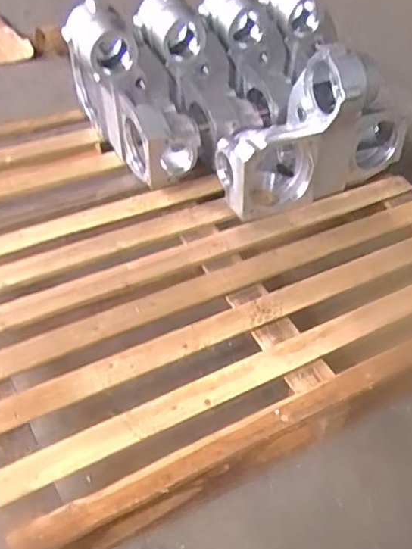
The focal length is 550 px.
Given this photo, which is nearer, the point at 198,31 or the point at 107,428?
the point at 107,428

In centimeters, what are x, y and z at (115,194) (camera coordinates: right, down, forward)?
(-20.7, -18.3, 132.4)

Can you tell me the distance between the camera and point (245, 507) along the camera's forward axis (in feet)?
3.21

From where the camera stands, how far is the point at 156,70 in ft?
4.30

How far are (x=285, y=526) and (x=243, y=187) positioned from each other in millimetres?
706

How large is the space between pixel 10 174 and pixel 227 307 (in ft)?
2.15

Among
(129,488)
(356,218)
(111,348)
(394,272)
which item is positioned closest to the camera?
(129,488)

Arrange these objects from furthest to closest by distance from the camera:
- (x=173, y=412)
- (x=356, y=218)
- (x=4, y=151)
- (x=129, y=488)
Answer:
(x=4, y=151) > (x=356, y=218) > (x=173, y=412) > (x=129, y=488)

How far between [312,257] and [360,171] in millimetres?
309

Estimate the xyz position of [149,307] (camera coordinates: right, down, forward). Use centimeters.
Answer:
(-11.0, 6.7, 110.0)

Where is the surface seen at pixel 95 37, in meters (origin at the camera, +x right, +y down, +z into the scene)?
(-0.226, -0.490, 1.232)

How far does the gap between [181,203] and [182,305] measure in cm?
30.8

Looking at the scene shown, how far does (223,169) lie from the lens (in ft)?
4.08

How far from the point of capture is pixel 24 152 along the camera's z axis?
1.45 metres

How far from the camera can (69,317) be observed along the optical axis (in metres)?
1.11

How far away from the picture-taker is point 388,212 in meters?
1.28

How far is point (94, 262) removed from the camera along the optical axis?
117.9 centimetres

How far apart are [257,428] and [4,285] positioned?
0.59 meters

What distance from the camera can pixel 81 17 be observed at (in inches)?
47.30

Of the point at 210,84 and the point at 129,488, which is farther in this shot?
the point at 210,84

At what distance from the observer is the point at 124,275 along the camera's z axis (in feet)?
3.77

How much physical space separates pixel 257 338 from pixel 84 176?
24.41 inches

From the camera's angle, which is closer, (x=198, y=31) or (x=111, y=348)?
(x=111, y=348)
